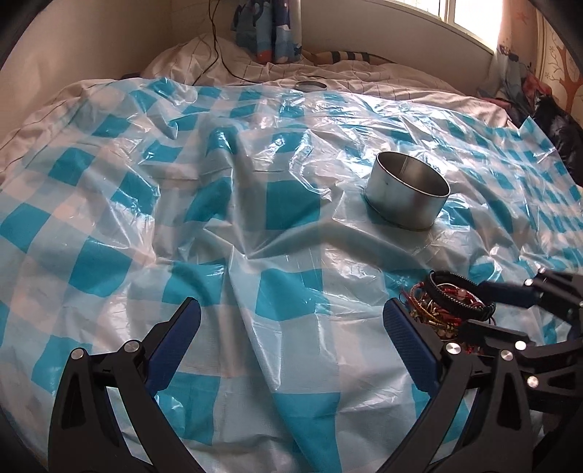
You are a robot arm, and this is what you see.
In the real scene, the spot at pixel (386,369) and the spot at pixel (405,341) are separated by 57 millimeters, point to point.
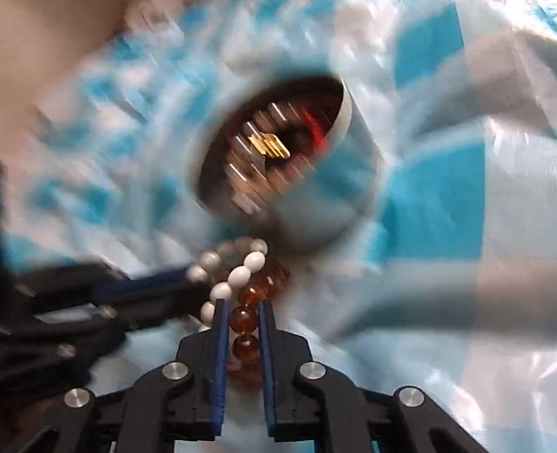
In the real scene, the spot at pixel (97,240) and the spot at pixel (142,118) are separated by 208 millimeters, point to point.
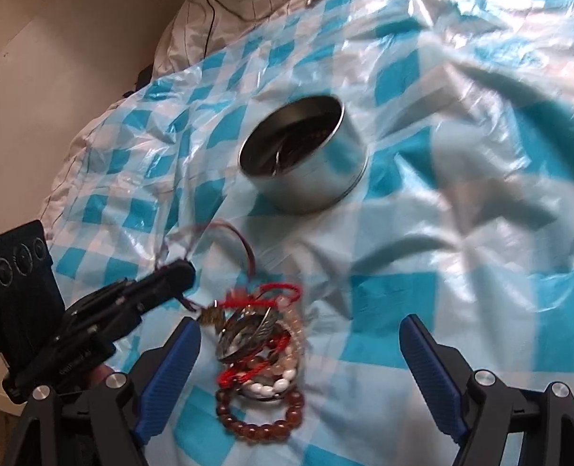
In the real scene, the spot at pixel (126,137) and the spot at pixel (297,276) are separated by 504 millimeters, point to point.
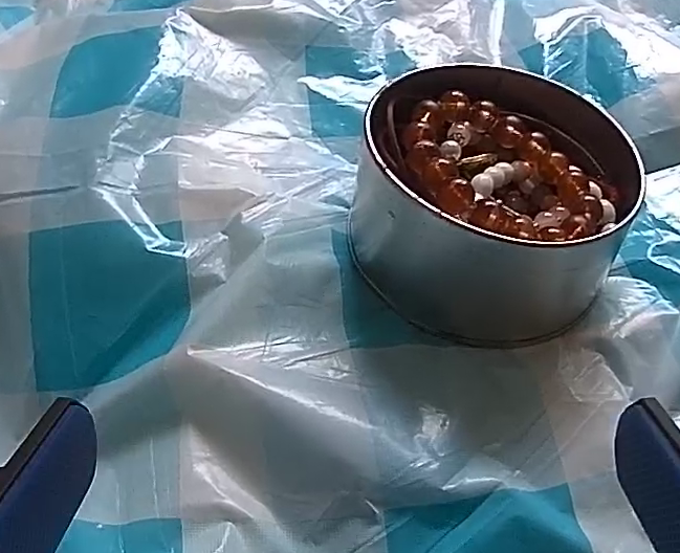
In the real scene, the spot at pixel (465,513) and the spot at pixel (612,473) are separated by 47 millimeters, point to point.
